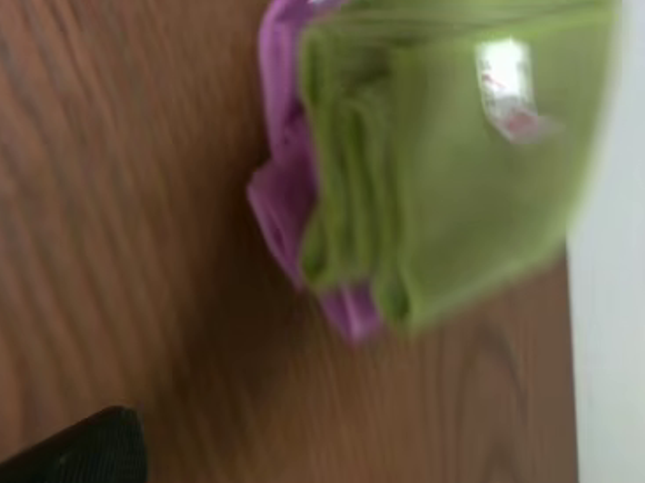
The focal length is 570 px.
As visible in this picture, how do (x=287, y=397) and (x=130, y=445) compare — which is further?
(x=287, y=397)

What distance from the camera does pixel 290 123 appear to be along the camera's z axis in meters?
0.24

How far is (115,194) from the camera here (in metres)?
0.24

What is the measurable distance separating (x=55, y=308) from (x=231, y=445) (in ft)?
0.37

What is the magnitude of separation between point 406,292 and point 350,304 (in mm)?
38

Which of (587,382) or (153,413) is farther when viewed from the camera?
(587,382)

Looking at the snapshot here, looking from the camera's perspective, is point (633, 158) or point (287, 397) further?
point (633, 158)

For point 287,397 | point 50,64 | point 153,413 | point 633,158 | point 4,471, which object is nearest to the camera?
point 4,471

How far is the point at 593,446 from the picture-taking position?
1.683 ft

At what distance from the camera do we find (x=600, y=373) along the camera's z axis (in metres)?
0.47

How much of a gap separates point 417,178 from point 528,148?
58mm

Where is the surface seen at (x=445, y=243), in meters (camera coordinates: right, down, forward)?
(0.049, 0.001, 0.221)

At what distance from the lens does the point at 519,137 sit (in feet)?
0.72

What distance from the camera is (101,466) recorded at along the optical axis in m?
0.09

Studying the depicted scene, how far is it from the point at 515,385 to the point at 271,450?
0.20 meters

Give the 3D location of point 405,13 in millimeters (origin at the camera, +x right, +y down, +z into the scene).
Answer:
(29, -79, 195)

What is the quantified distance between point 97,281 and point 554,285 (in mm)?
317

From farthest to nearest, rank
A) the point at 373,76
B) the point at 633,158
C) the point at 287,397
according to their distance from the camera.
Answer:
the point at 633,158
the point at 287,397
the point at 373,76

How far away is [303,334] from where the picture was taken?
304 mm

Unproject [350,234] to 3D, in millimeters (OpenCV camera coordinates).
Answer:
(11, -3, 210)

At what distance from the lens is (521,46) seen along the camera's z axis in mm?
202

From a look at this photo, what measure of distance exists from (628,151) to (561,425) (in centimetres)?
24.6

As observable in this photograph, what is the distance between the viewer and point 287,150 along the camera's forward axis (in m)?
0.24
